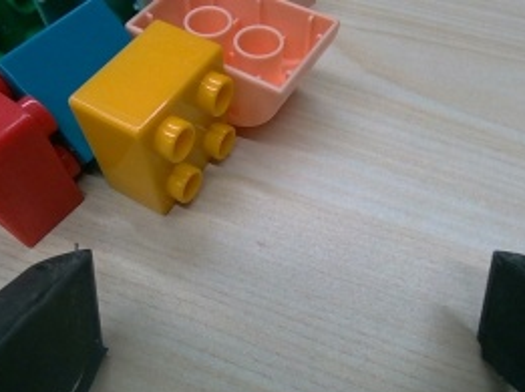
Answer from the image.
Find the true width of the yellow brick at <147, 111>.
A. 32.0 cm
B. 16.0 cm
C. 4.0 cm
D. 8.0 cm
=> C.
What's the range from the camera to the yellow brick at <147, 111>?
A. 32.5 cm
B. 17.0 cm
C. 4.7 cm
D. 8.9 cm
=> D.
